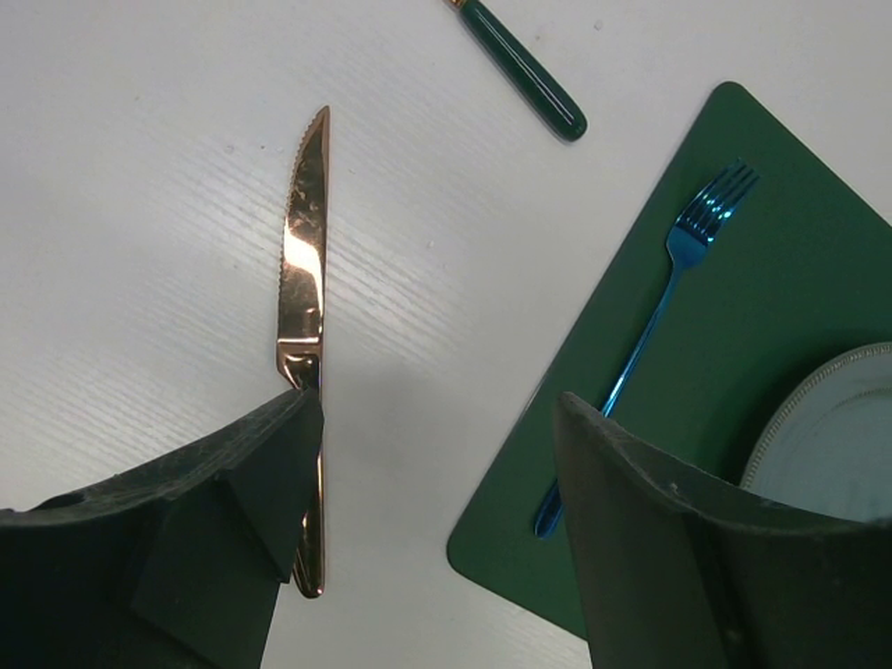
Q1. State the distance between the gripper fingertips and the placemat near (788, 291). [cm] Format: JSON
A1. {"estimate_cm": 25.5}

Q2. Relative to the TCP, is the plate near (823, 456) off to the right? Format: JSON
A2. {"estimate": true}

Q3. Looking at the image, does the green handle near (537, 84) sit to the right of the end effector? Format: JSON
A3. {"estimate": true}

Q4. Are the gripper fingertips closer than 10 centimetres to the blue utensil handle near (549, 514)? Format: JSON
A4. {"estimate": false}

